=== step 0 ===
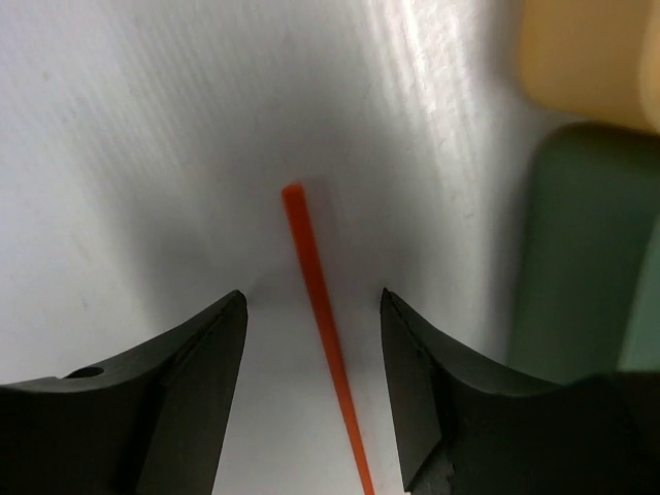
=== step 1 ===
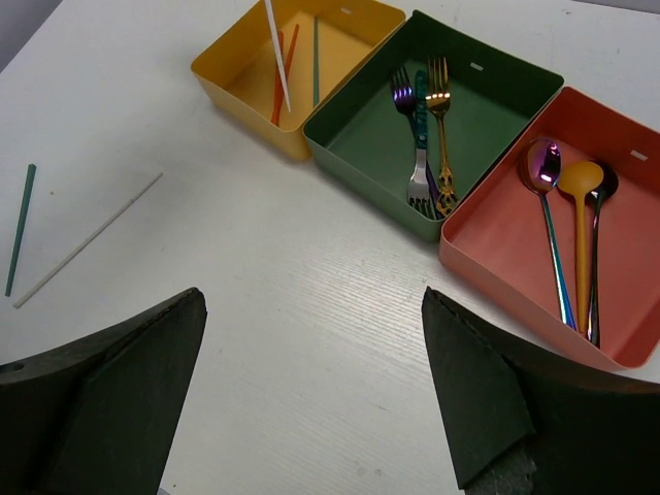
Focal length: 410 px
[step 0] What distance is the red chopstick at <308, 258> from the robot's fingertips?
About 1.6 cm straight-line.
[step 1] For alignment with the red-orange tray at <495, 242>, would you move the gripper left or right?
Hmm, right.
